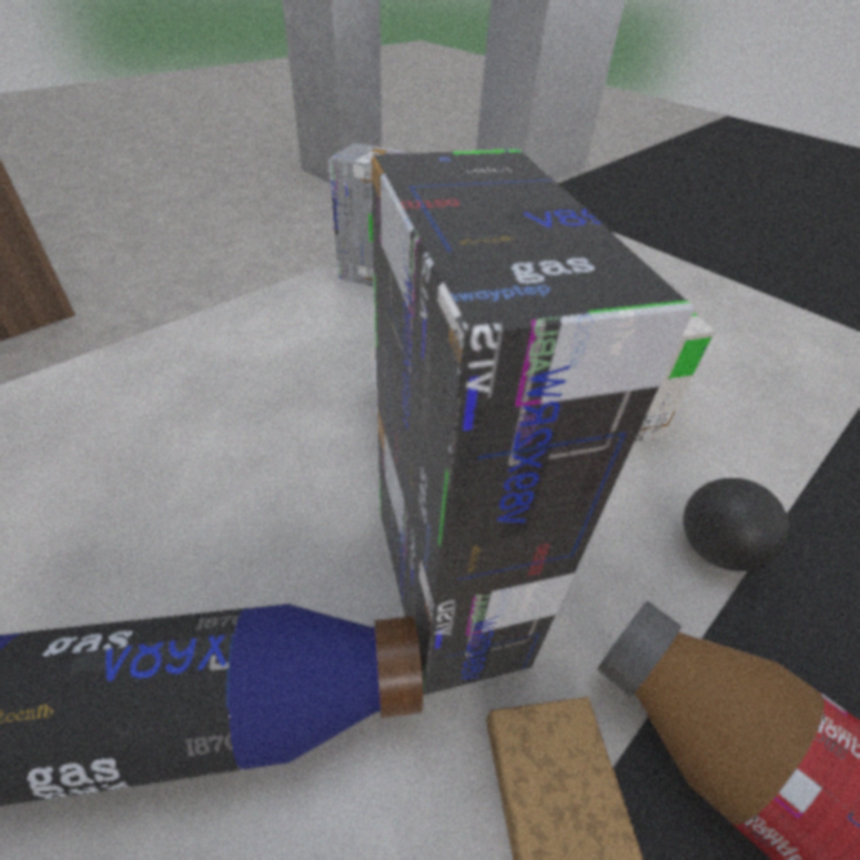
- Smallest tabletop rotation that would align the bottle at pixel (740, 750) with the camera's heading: 48 deg
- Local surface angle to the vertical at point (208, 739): 35 deg
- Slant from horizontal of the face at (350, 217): 90 deg
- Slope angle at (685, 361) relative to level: 90 deg
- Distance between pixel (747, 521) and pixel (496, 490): 15 centimetres
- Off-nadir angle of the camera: 46 deg
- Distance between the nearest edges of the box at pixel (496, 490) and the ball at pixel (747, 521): 8 centimetres
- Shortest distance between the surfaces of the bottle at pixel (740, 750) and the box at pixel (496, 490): 2 centimetres
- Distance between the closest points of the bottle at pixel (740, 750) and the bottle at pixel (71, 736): 6 centimetres
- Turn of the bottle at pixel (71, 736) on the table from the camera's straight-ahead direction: 79 deg
